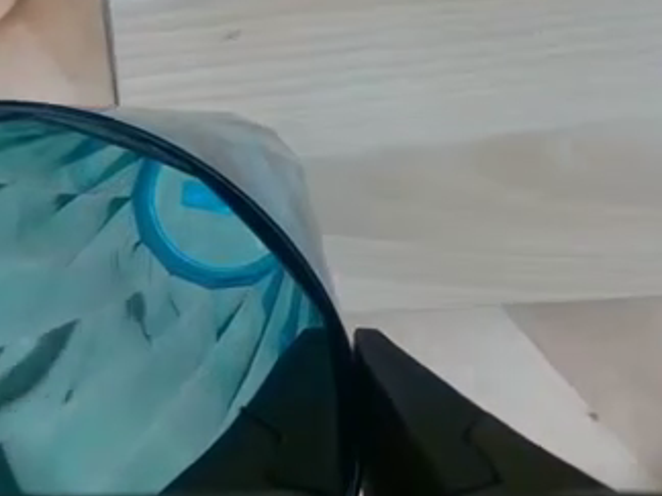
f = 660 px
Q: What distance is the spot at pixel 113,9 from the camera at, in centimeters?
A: About 30.9 centimeters.
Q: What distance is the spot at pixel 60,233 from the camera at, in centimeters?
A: About 14.2 centimeters.
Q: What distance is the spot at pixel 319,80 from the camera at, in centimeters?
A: About 29.0 centimeters.
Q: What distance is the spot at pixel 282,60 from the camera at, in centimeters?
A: About 29.3 centimeters.
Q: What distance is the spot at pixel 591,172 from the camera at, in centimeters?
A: About 26.8 centimeters.
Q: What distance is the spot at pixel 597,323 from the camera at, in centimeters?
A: About 31.4 centimeters.
